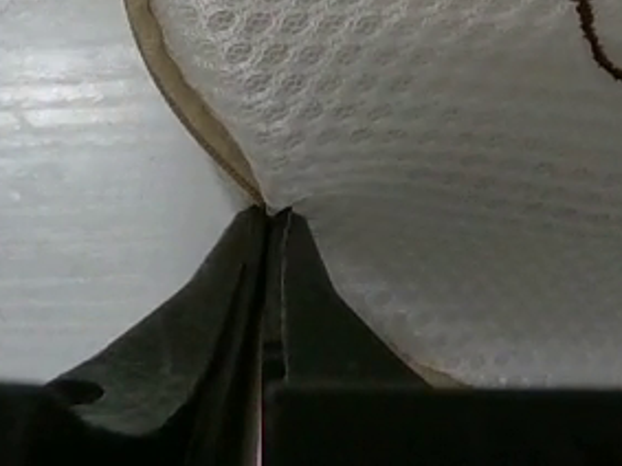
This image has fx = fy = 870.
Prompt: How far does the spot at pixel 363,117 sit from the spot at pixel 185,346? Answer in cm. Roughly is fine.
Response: 5 centimetres

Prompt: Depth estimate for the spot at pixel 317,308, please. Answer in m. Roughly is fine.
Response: 0.10 metres

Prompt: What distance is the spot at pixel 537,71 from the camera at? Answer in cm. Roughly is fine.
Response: 12 centimetres

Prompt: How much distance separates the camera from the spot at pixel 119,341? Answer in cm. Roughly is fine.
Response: 9 centimetres

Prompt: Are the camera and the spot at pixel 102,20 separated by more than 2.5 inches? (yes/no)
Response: Yes

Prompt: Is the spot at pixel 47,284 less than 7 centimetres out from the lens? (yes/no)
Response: No

